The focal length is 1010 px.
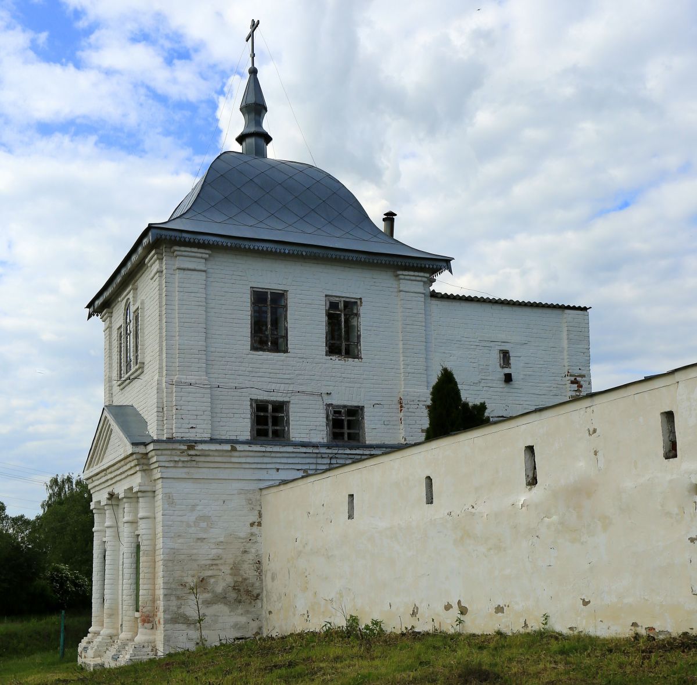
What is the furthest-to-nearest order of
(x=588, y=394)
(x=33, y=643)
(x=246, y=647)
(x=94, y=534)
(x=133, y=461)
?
(x=33, y=643), (x=94, y=534), (x=133, y=461), (x=246, y=647), (x=588, y=394)

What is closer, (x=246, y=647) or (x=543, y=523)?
(x=543, y=523)

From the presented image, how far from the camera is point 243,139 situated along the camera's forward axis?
2530 cm

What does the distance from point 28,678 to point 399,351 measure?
32.4 feet

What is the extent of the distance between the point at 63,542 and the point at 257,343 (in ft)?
118

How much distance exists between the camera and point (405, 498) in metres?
14.4

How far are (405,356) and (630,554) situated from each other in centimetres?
1166

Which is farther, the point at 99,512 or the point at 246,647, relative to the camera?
the point at 99,512

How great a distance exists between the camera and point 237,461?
19.5 metres

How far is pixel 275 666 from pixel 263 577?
5.50m

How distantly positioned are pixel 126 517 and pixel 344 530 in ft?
20.3

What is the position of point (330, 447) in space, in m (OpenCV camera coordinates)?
(-0.37, 2.11, 20.22)

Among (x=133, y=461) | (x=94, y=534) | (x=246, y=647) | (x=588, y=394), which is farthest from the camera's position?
(x=94, y=534)

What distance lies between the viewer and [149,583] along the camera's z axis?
746 inches

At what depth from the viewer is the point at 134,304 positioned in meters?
22.0

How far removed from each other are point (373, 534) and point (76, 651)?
43.1 feet

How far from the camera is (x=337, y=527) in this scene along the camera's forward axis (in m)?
16.4

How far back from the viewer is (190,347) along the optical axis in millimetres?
19828

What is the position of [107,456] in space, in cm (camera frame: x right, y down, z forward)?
(-524, 249, 2191)

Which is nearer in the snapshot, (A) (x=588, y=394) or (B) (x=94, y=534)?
(A) (x=588, y=394)

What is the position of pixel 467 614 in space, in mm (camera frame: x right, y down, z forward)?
(1515, 3451, 12766)

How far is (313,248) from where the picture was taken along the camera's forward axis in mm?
20969

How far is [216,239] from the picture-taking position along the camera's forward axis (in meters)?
20.2
